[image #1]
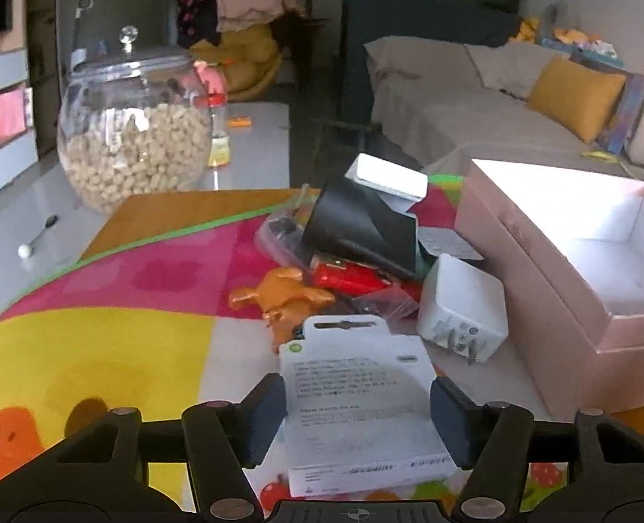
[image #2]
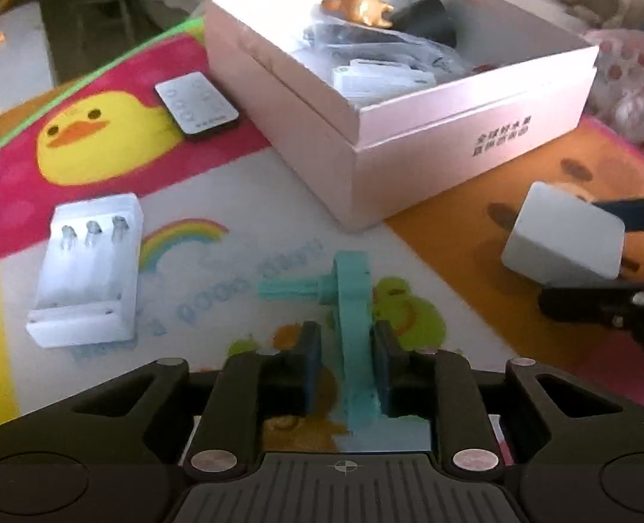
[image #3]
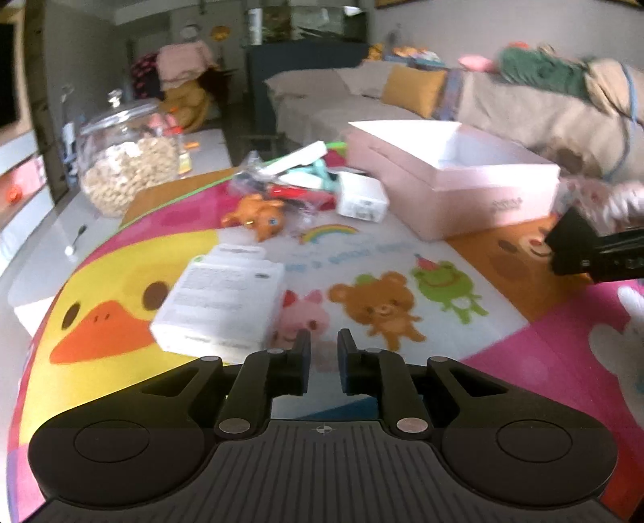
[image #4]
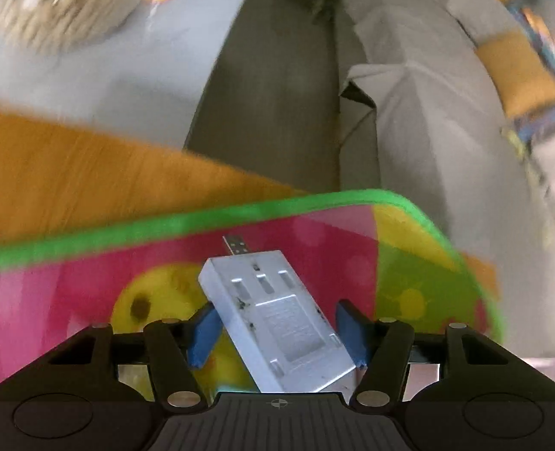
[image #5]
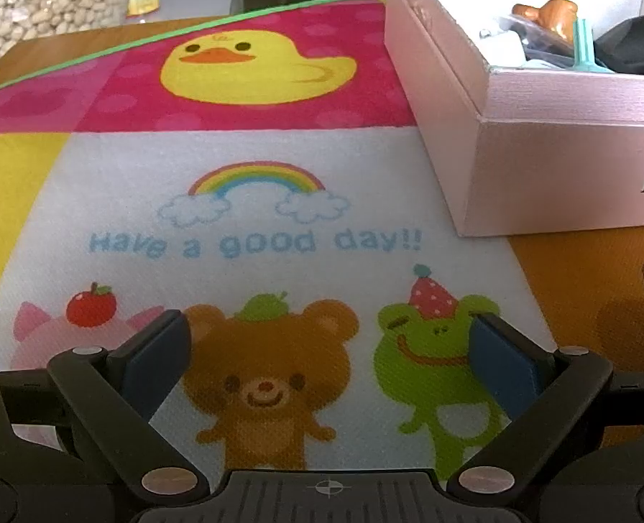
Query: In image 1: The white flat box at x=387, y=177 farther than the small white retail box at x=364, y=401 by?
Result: Approx. 9.9 centimeters
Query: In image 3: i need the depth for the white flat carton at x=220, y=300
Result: Approx. 16.8 centimeters
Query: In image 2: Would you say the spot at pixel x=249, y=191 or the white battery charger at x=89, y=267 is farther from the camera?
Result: The spot at pixel x=249, y=191
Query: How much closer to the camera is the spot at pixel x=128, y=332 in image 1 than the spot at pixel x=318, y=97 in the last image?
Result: 5.7 centimeters
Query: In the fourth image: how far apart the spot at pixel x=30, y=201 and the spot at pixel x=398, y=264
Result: Approx. 24.9 centimeters
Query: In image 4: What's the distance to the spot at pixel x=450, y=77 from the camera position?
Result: Approx. 72.8 centimeters
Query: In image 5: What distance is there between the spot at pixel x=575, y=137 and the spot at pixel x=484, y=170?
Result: Approx. 3.5 centimeters
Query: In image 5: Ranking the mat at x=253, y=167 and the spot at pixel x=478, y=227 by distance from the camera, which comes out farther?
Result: The mat at x=253, y=167
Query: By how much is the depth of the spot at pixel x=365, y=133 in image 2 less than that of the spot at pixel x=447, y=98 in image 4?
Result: 47.6 centimeters
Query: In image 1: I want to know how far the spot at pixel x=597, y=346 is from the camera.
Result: Approx. 15.4 centimeters
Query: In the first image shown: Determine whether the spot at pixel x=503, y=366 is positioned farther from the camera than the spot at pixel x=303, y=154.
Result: Nope
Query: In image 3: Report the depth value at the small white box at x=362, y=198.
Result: Approx. 27.0 centimeters
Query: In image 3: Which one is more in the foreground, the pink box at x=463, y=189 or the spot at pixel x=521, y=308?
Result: The spot at pixel x=521, y=308
